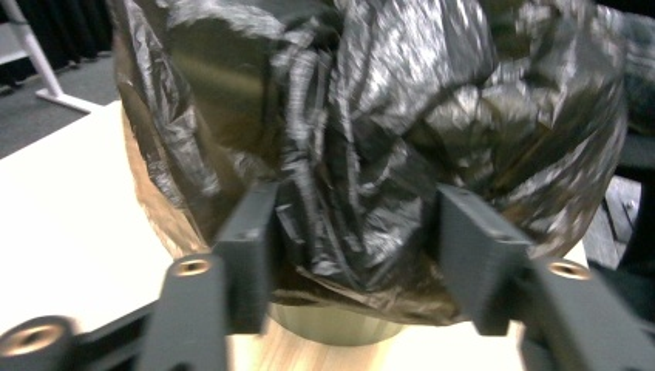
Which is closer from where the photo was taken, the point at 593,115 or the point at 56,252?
the point at 593,115

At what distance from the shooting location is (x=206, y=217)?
0.383ft

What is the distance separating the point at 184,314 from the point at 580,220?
0.435 feet

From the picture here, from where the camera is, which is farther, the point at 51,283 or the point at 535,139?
the point at 51,283

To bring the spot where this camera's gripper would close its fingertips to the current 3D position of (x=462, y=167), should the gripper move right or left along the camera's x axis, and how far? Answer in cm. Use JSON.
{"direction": "right", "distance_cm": 2.9}

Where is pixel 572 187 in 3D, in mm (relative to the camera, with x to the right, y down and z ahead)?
(79, 1, 108)

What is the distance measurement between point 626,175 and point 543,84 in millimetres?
437

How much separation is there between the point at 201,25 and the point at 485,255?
0.302 ft

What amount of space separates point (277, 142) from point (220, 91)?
21mm

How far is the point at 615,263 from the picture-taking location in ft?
3.613

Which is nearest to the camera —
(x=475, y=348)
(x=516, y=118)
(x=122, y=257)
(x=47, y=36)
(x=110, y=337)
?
(x=110, y=337)

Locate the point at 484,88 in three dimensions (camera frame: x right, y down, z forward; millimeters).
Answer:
(45, -28, 97)

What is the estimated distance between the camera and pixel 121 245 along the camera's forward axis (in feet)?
0.958

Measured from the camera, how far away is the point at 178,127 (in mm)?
108

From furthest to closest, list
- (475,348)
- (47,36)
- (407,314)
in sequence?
(47,36) → (475,348) → (407,314)

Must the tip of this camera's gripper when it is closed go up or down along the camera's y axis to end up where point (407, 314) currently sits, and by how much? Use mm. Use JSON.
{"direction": "down", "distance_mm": 38}

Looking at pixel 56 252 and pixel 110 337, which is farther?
pixel 56 252

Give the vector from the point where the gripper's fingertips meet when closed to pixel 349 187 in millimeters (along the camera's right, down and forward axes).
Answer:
(-4, -7, -23)

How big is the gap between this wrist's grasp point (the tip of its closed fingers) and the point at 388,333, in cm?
15.7

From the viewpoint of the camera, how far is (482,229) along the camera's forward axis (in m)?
0.075

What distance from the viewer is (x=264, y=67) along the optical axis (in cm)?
9.0

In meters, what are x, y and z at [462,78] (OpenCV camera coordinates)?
(0.038, -0.030, 0.095)

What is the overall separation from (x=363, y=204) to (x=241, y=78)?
4.8cm

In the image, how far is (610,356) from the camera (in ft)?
0.155

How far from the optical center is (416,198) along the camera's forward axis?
0.307ft

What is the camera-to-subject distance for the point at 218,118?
97mm
